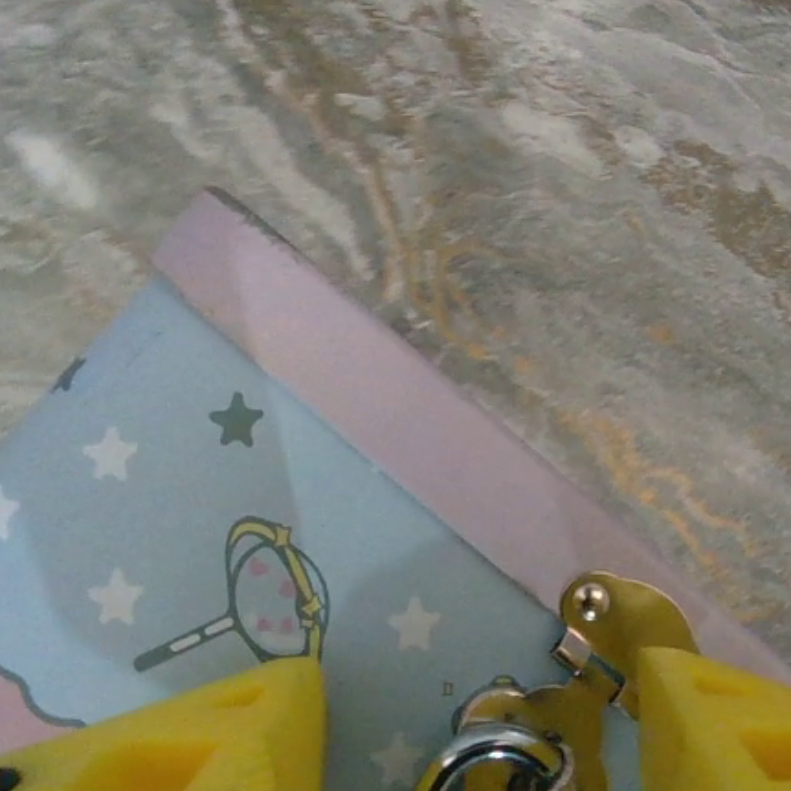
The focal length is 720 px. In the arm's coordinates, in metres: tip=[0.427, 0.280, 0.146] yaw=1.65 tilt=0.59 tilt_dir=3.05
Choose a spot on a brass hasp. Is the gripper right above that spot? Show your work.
Brass hasp: at (613, 623)
Spot straight below the gripper: (430, 595)
Error right in the image ~ 0.051 m
Error up in the image ~ -0.008 m
Image right, in the arm's axes = (cos(yaw), sin(yaw)) = (cos(1.65), sin(1.65)) = (-0.079, 0.997)
Image up, in the arm's axes = (-sin(yaw), cos(yaw)) = (-0.997, -0.079)
Move = error right * image right + error up * image up = 0.051 * (-0.079, 0.997) + (-0.008) * (-0.997, -0.079) = (0.004, 0.051) m
Target = tip + move = (0.427, 0.280) + (0.004, 0.051) = (0.431, 0.331) m
Distance to move = sqrt(0.004**2 + 0.051**2) = 0.051 m
Lined up (within 0.02 m)? 0.051 >= 0.02, so no
